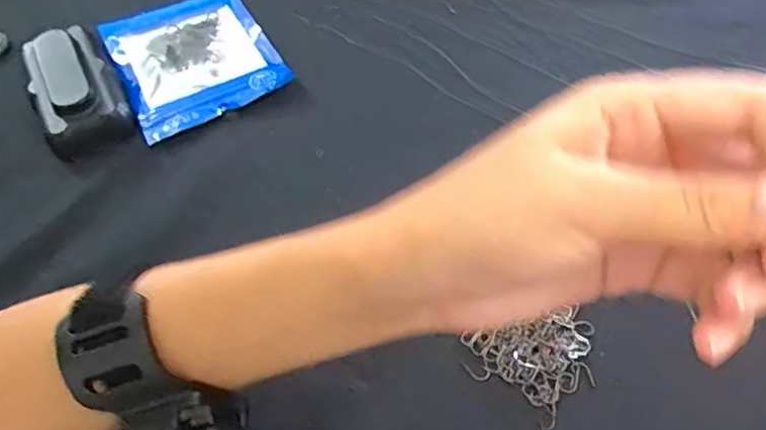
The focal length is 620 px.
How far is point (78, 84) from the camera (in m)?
0.391
